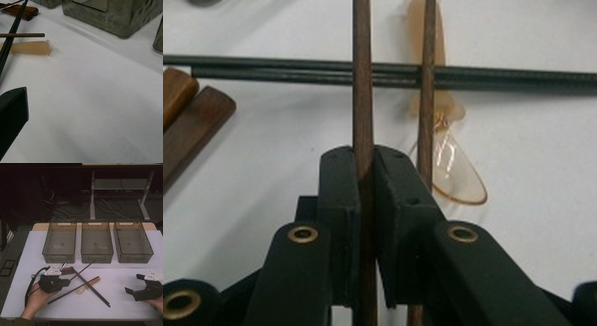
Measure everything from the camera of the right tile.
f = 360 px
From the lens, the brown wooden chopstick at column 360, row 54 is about 12.0 centimetres away.
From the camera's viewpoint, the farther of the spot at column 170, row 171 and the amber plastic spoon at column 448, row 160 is the amber plastic spoon at column 448, row 160.
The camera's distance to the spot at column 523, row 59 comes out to 22.1 centimetres.
